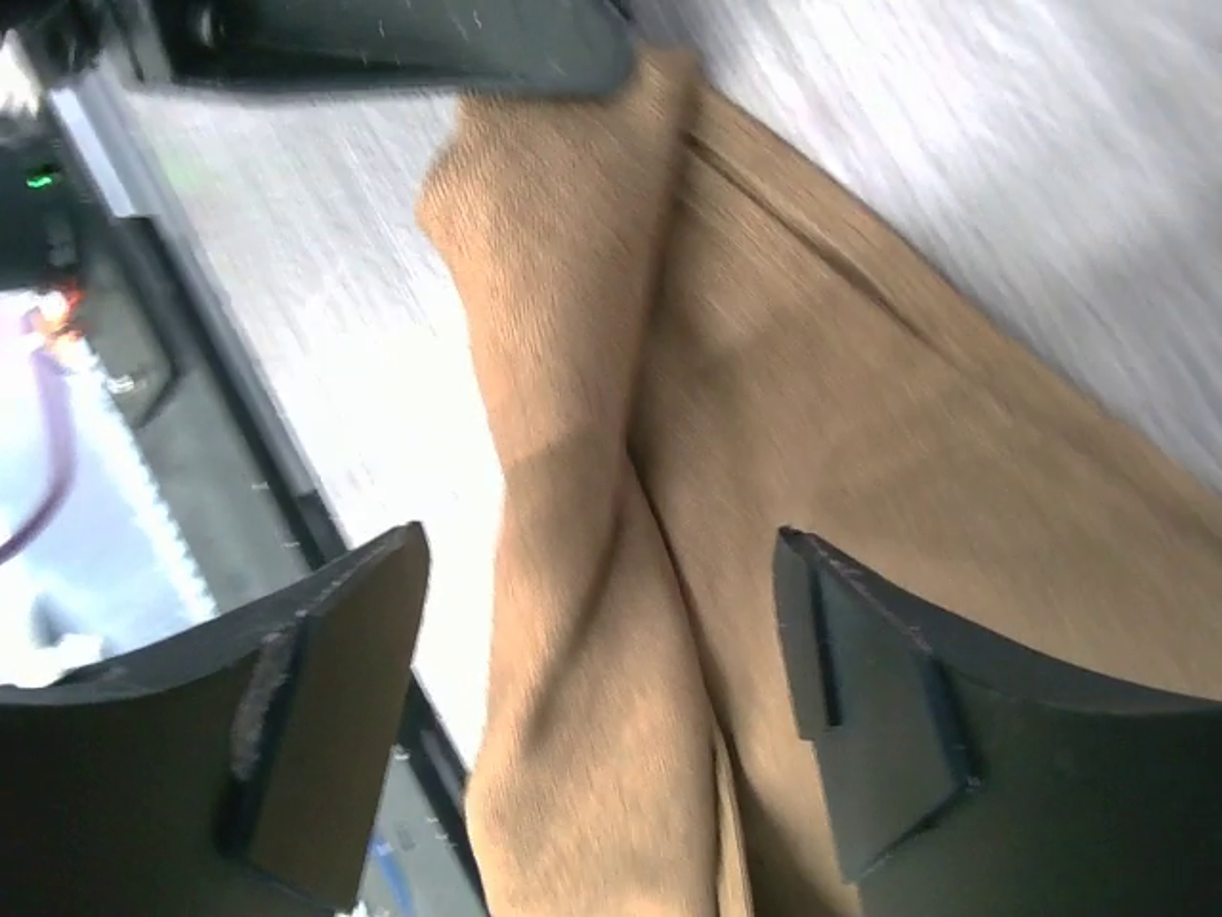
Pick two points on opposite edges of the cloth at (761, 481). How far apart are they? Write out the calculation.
Physical size: about 12.5 cm
Endpoints: (505, 503), (1154, 449)
Size in the image = sqrt((1154 - 505)^2 + (503 - 449)^2) = 651 px
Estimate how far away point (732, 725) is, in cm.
19.6
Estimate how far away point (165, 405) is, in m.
0.347
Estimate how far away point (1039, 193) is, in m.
0.122
